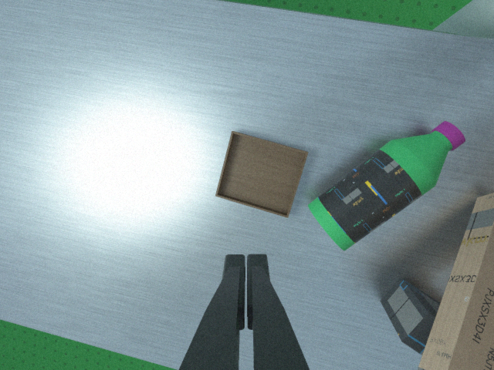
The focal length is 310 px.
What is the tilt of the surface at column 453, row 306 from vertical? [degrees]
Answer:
0°
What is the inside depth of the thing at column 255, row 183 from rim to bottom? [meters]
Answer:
0.011 m
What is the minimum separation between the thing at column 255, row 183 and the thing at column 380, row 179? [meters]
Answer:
0.020 m
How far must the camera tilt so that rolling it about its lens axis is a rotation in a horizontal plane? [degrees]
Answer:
12°
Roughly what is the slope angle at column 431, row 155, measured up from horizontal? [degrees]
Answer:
32°
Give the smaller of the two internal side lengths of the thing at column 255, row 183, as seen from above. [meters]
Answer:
0.081 m
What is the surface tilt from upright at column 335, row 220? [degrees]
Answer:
74°
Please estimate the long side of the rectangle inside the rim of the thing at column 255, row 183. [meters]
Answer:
0.092 m
